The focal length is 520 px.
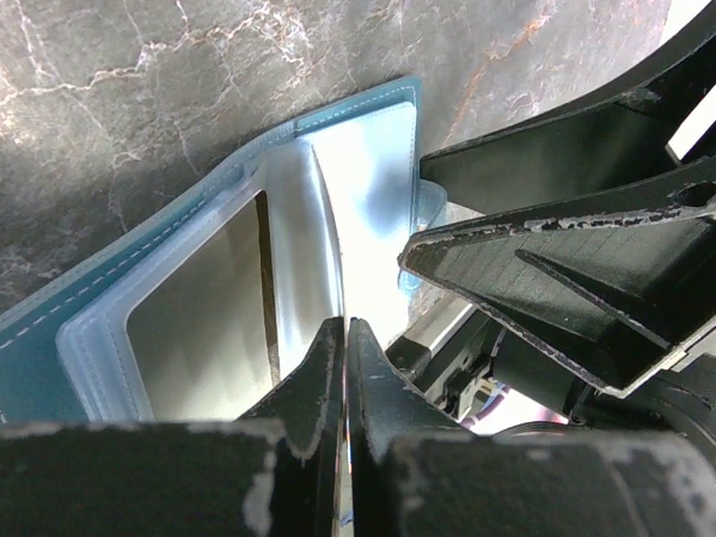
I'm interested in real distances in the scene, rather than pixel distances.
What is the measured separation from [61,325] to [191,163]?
0.048 m

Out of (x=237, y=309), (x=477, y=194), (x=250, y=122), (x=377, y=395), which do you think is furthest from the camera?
(x=477, y=194)

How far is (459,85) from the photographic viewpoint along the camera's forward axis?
0.209 metres

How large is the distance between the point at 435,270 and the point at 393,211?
0.042 meters

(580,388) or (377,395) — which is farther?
(580,388)

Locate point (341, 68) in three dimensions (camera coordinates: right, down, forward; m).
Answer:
(-0.005, -0.060, 0.154)

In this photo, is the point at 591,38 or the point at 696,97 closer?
the point at 696,97

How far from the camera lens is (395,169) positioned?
188mm

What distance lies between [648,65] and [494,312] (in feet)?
0.331

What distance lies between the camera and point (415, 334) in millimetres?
289

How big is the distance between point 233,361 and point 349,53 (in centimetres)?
10.2

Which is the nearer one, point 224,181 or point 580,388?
point 224,181

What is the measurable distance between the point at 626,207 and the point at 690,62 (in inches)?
2.69

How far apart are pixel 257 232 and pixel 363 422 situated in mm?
88

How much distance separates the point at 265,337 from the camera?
0.175 metres

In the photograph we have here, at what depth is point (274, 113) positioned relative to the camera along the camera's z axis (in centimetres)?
14.1

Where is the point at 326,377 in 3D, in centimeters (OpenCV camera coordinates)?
(-0.6, 2.1, 9.9)

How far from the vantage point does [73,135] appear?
10.3 centimetres

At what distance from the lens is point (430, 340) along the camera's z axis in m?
0.294

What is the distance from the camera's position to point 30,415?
11.8cm

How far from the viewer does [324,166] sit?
0.162m

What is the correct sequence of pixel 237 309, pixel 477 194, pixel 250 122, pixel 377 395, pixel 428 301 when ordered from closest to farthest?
pixel 377 395, pixel 250 122, pixel 237 309, pixel 477 194, pixel 428 301

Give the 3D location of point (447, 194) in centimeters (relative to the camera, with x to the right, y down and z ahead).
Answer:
(3.6, -2.9, 20.7)
